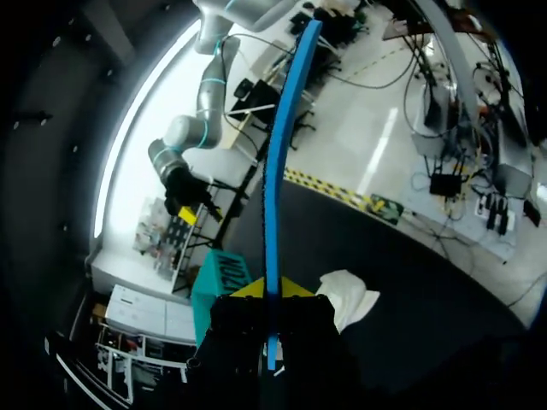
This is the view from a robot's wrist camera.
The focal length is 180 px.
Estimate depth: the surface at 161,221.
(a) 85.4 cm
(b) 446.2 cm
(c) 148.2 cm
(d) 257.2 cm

(d)

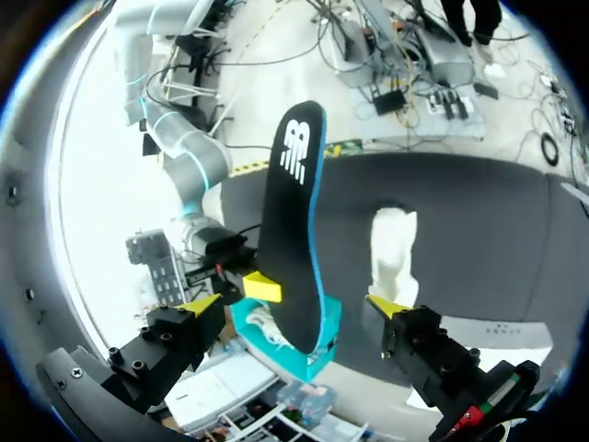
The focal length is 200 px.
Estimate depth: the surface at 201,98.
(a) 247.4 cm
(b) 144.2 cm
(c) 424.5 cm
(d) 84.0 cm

(a)

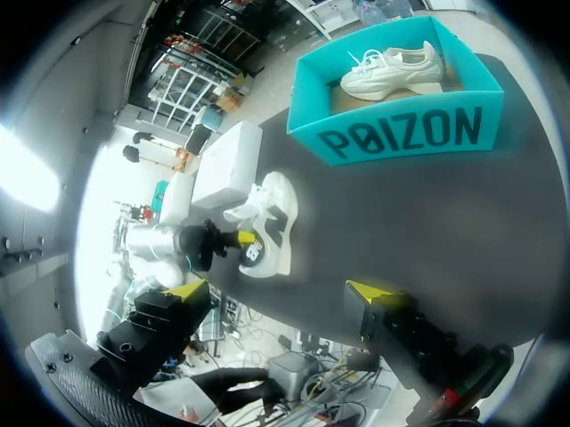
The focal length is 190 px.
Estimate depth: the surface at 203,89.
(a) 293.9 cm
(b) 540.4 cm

(a)

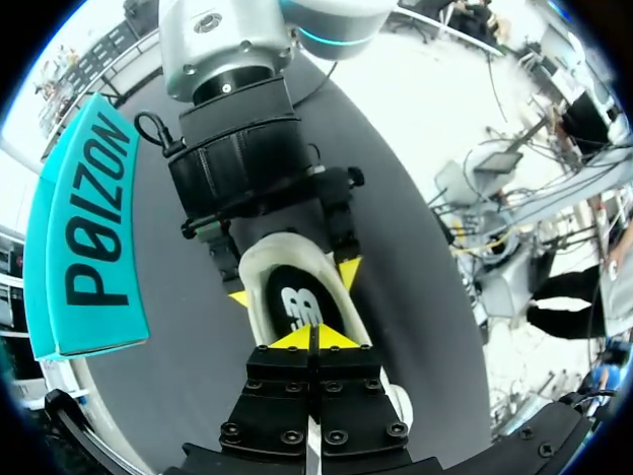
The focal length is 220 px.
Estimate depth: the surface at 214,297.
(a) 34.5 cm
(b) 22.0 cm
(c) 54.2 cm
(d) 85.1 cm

(b)

